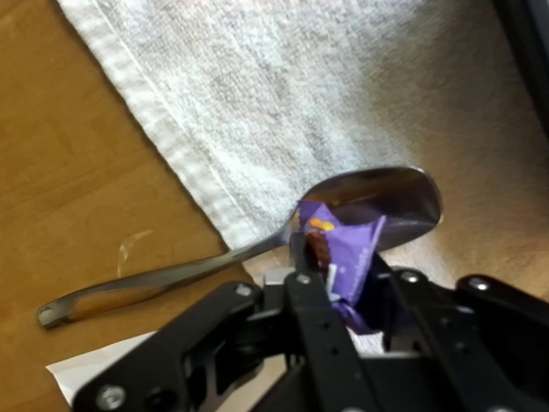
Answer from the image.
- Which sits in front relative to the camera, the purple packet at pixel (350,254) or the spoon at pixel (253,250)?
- The purple packet is closest.
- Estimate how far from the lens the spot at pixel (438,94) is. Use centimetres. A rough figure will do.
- The spot at pixel (438,94) sits about 18 centimetres away.
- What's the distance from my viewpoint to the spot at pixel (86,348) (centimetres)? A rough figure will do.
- I'd say 23 centimetres.
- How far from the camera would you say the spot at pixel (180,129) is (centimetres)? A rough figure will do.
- It's 19 centimetres away.
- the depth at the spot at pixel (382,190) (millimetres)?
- Roughly 176 millimetres.
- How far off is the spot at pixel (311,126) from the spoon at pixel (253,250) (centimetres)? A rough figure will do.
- Straight line: 6 centimetres.
